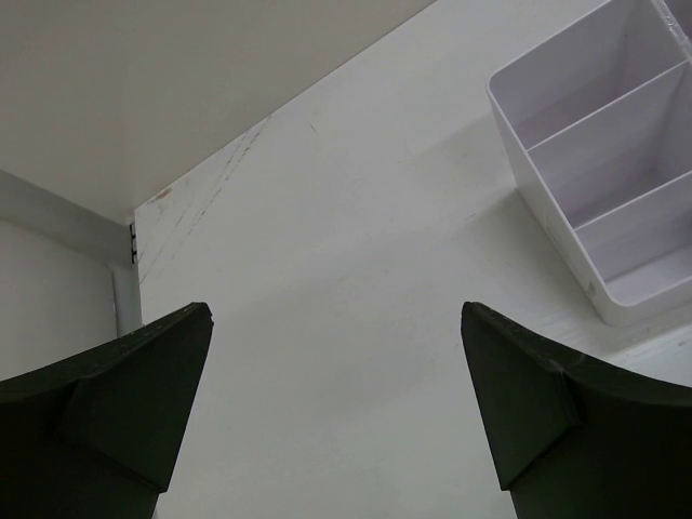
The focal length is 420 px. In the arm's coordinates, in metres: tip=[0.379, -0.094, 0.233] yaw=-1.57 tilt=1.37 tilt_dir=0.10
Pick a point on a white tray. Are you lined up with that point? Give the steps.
White tray: pixel (595, 173)
Going straight down, the gripper lands at: (465, 397)
Offset right in the image ≈ 0.119 m
Offset up in the image ≈ 0.136 m
Image right, in the arm's axes = (cos(yaw), sin(yaw)) = (cos(-1.57), sin(-1.57)) = (0.001, -1.000)
Image up, in the arm's axes = (-sin(yaw), cos(yaw)) = (1.000, 0.001)
Move = offset right × image right + offset up × image up = 0.119 × (0.001, -1.000) + 0.136 × (1.000, 0.001) = (0.136, -0.119) m
Goal = tip + move = (0.379, -0.094) + (0.136, -0.119) = (0.515, -0.213) m
Length of the move = √(0.136² + (-0.119)²) = 0.181 m
Lined up (within 0.02 m)? 0.181 ≥ 0.02, so no
